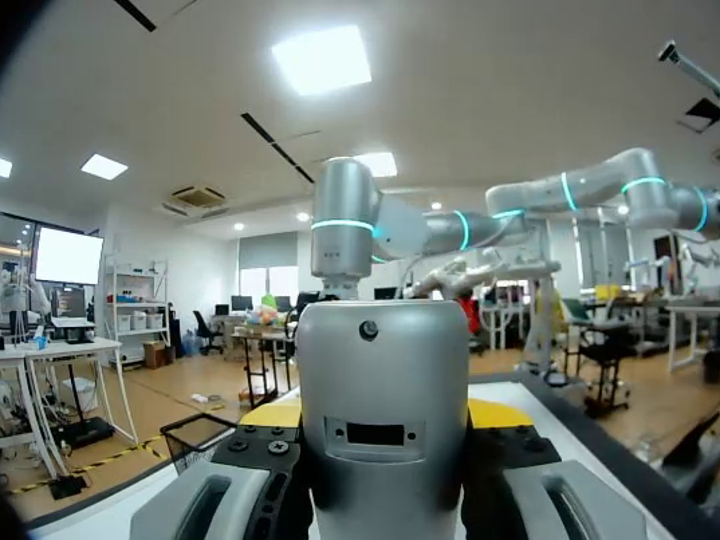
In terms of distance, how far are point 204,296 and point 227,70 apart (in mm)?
4856

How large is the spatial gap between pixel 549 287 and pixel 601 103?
73.30 inches

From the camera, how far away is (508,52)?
137.1cm

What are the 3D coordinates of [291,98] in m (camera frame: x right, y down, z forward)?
(-0.609, -1.434, 2.027)

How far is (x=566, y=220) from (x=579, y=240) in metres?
0.521

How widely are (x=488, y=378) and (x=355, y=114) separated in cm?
241.8

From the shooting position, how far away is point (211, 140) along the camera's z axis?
7.973 ft

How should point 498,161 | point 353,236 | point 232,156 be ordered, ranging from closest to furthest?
1. point 353,236
2. point 232,156
3. point 498,161

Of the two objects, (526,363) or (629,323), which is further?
(526,363)

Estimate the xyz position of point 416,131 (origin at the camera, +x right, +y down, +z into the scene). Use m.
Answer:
(0.543, -1.420, 2.623)

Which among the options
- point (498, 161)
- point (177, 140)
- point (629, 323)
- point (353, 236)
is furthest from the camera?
point (498, 161)

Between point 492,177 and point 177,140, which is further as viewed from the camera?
point 492,177

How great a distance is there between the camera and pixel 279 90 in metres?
1.899

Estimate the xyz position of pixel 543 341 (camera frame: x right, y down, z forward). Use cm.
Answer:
(147.0, 57.3, 189.5)

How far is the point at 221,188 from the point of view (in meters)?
3.680

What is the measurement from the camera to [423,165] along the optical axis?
133.52 inches

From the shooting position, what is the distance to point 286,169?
11.065 ft

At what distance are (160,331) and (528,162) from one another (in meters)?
6.064

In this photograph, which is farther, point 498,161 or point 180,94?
point 498,161

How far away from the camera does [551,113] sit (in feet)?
6.339

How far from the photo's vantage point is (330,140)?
2767mm

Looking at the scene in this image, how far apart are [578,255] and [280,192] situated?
19.070ft

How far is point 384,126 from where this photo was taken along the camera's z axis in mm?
2536
